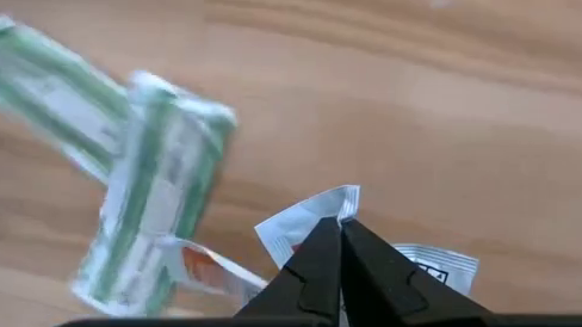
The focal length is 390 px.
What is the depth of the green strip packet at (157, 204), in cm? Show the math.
Real span ≈ 3.6 cm
Opposite edges: (108, 186), (196, 219)
Apparent span = √((196 - 108)² + (219 - 186)²) = 94 px
Depth = focal length × real span / apparent span = 390 × 3.6 / 94 = 14.9 cm
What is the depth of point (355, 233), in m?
0.093
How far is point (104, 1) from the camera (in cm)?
13.6
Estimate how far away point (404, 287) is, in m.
0.066
